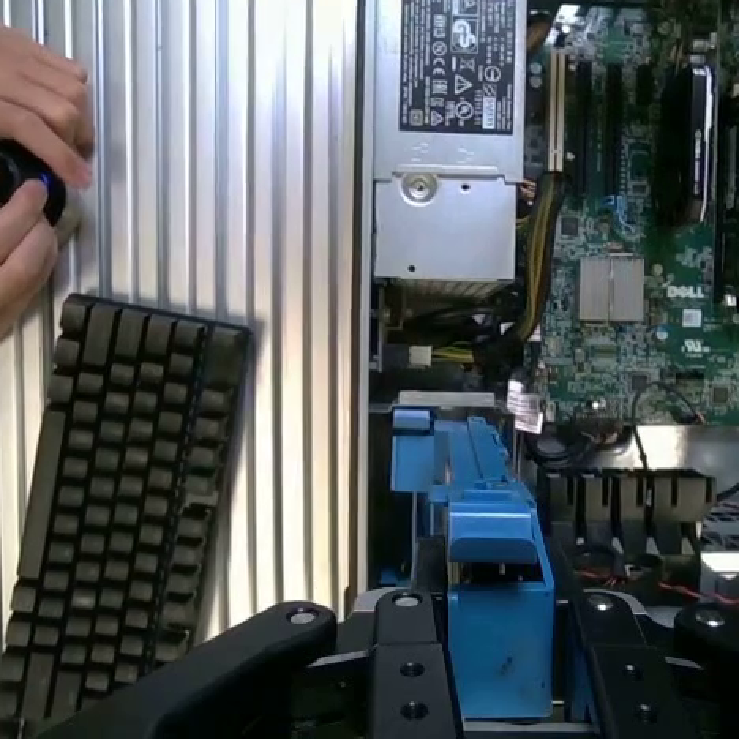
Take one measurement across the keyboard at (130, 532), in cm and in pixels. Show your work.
Actual span ≈ 12.1 cm
Edge pixels: (27, 514), (208, 547)
Span in the image = √((208 − 27)² + (547 − 514)²) = 184 px
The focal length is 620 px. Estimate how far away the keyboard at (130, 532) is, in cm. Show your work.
Depth = focal length × actual span / span in the image = 620 × 12.1 / 184 = 40.8 cm
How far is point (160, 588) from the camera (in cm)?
42.2
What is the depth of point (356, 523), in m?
0.277
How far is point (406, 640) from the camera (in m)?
0.093
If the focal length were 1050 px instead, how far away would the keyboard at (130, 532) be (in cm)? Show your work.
Depth = focal length × actual span / span in the image = 1050 × 12.1 / 184 = 69.0 cm
